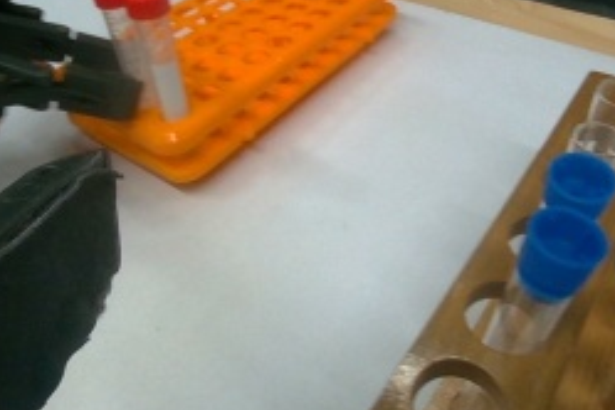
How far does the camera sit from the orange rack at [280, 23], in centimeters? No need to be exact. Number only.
37
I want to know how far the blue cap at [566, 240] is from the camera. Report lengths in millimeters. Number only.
120
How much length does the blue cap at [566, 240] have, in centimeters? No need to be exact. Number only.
2
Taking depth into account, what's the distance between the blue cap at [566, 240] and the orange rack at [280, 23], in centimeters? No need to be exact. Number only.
29
